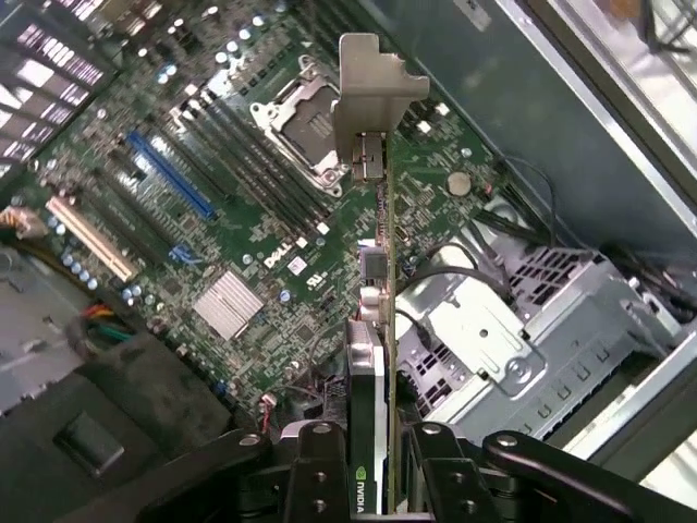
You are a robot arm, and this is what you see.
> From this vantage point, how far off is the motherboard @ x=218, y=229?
approx. 35.7 cm
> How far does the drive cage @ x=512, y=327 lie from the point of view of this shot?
approx. 29.2 cm
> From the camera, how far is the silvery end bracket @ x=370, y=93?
approx. 11.9 cm
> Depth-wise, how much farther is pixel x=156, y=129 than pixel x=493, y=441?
approx. 24.6 cm
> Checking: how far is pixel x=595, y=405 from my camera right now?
approx. 29.5 cm
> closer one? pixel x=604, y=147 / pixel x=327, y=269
pixel x=604, y=147
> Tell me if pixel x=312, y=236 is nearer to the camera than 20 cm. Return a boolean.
false
